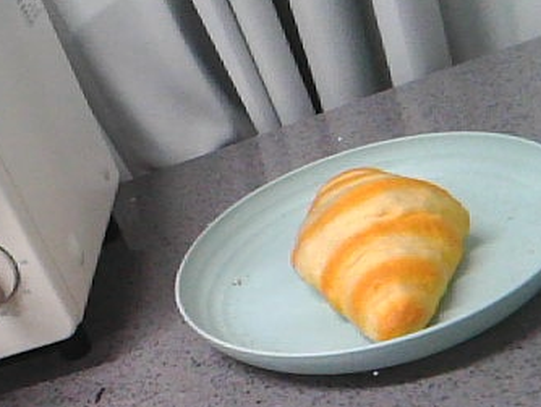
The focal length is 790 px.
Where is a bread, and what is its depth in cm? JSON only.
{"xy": [379, 244], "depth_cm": 35.4}
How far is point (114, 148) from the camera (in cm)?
69.3
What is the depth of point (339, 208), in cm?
37.8
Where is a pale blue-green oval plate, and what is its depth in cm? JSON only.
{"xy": [243, 297], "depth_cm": 43.3}
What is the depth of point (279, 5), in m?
0.617
